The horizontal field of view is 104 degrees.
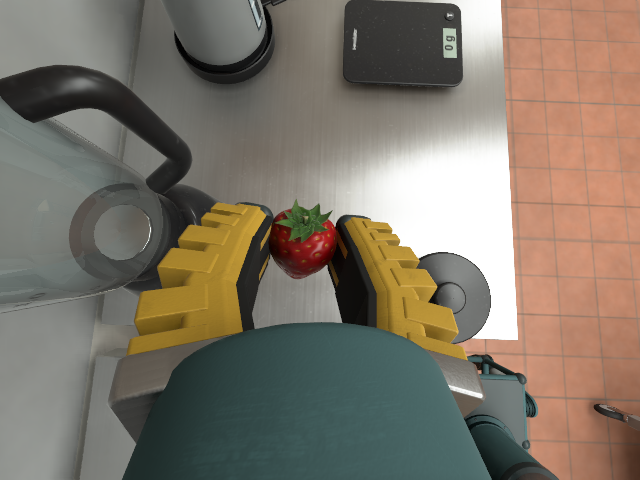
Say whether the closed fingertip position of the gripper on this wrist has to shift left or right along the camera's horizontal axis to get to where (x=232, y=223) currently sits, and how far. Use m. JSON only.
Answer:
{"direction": "left", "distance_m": 0.025}

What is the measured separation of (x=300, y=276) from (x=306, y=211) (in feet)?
0.101

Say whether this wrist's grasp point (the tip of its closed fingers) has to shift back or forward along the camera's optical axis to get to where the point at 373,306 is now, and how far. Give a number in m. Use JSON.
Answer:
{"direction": "back", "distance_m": 0.040}

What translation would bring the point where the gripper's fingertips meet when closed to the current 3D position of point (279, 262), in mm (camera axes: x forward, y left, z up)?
(-4, 10, -5)

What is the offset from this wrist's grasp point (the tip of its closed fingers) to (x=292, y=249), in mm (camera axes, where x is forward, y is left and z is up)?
(-12, 3, 1)

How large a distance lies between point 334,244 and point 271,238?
0.028m

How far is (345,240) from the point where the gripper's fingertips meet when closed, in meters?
0.022

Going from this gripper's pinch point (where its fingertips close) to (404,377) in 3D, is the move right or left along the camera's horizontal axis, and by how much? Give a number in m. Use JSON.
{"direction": "right", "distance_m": 0.023}

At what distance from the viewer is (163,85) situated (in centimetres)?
47.1

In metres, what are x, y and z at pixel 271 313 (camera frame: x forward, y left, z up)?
(0.424, 0.082, -0.124)

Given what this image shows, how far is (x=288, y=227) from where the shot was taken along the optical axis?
0.359 ft

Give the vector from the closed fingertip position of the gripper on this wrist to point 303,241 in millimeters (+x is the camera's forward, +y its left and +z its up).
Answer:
(-16, -2, 4)

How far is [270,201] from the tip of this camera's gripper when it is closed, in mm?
346

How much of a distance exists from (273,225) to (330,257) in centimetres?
2.9

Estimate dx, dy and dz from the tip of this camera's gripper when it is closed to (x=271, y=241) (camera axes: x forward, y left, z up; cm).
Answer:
(-0.6, 1.3, 0.4)

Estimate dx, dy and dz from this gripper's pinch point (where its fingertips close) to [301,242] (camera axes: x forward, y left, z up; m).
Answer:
(-0.016, -0.001, 0.004)

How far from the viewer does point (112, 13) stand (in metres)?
0.431

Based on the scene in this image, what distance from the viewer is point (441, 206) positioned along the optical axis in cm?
44.8

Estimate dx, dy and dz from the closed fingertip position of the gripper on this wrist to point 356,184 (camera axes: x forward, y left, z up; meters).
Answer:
(0.333, -0.074, 0.104)

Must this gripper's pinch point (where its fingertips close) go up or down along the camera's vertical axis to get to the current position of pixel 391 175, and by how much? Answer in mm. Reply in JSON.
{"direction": "up", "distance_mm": 121}
